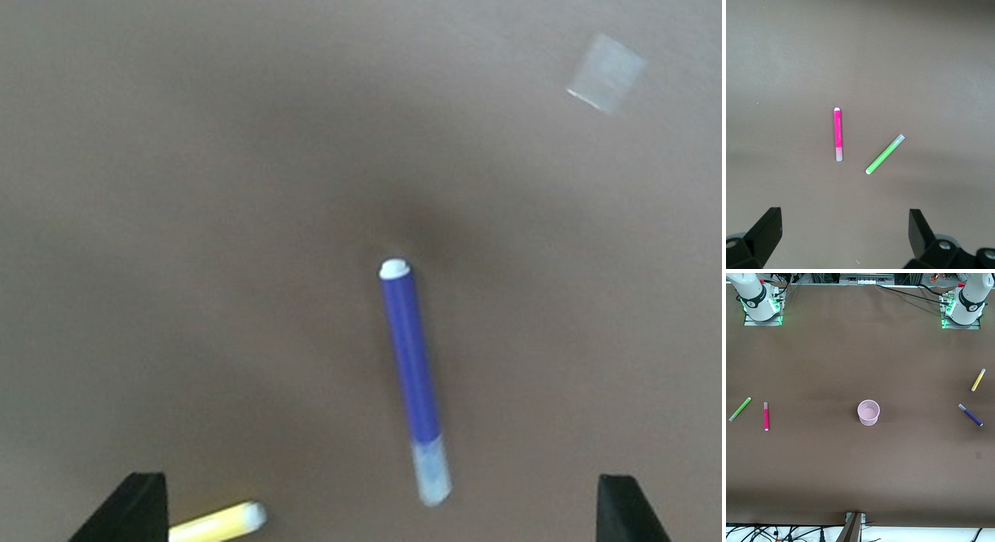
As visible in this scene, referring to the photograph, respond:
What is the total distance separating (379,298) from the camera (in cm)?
36.8

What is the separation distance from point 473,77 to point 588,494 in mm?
226

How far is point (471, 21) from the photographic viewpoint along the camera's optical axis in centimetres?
31.7

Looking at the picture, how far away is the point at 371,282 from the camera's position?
1.200ft

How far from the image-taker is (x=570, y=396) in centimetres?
36.8

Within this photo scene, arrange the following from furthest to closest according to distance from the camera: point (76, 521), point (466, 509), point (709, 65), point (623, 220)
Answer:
1. point (76, 521)
2. point (466, 509)
3. point (623, 220)
4. point (709, 65)

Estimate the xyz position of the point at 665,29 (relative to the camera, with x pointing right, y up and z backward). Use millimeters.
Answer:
(135, 107, -304)

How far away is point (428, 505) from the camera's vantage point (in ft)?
1.32

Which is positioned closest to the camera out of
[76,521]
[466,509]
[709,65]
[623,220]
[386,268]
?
[709,65]

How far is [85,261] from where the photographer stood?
0.39 meters

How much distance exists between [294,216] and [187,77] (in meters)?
0.08

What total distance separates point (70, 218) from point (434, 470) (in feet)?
0.75

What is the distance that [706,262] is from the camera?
335 millimetres

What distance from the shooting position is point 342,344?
37.9 centimetres

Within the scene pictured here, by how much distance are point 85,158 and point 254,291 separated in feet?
0.35

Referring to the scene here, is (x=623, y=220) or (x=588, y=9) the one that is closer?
(x=588, y=9)

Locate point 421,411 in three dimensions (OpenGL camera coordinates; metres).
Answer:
(0.031, -0.071, -0.375)

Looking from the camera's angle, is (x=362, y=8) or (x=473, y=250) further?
(x=473, y=250)

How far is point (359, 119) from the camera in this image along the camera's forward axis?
340mm

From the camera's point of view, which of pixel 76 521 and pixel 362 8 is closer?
pixel 362 8

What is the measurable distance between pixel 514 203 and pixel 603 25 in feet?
0.30

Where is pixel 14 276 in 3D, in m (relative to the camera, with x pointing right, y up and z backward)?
(-0.179, -0.002, -0.396)

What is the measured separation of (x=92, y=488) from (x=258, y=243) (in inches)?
7.05
